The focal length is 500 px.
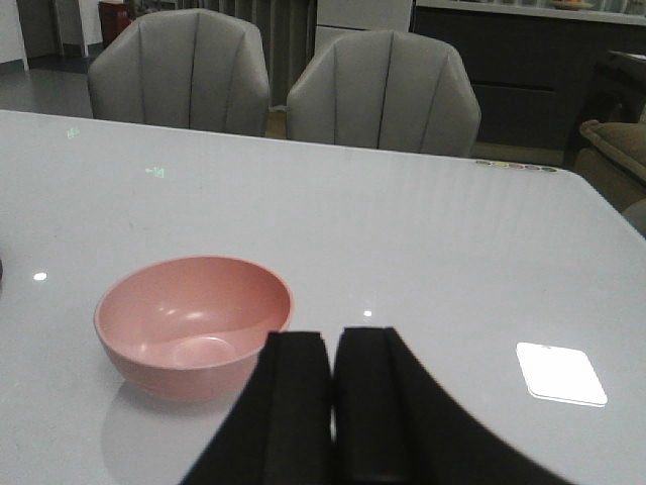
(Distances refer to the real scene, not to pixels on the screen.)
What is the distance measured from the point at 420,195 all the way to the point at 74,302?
47.6 centimetres

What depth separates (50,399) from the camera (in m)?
0.341

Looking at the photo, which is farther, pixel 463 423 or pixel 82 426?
pixel 82 426

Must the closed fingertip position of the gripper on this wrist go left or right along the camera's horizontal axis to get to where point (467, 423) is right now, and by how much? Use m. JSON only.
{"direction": "right", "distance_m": 0.020}

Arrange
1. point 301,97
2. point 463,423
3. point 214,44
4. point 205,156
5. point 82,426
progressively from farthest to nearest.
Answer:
1. point 214,44
2. point 301,97
3. point 205,156
4. point 82,426
5. point 463,423

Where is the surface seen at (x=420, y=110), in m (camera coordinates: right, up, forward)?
(0.249, 0.299, 1.244)

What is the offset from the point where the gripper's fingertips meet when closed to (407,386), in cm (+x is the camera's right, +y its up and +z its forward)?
(1.2, 0.5, -2.9)

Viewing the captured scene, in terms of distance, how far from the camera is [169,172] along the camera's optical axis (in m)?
0.732

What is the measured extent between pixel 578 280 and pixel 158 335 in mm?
434

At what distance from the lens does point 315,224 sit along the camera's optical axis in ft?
2.016

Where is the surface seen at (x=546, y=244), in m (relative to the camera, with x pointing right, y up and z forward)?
(0.277, -0.016, 0.613)

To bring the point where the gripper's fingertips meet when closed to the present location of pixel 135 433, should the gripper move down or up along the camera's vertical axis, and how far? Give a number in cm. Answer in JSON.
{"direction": "down", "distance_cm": 9.8}

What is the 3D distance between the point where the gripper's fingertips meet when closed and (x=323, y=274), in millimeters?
396

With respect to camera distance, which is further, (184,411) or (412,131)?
(412,131)

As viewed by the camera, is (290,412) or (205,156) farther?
(205,156)

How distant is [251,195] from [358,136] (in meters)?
0.681

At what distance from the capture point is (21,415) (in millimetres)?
326

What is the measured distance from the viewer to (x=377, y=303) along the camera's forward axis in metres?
0.471

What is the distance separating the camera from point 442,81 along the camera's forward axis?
121.4cm

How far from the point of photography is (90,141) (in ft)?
2.709

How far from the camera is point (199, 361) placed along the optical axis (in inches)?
14.49

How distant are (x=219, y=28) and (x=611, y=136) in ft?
3.718

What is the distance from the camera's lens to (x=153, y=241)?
1.788ft

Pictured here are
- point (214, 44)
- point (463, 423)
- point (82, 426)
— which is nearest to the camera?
point (463, 423)

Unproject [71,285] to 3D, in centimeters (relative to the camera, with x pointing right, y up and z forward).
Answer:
(-22.8, -5.0, 45.8)

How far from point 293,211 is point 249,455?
57.4cm

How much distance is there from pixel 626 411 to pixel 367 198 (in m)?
0.407
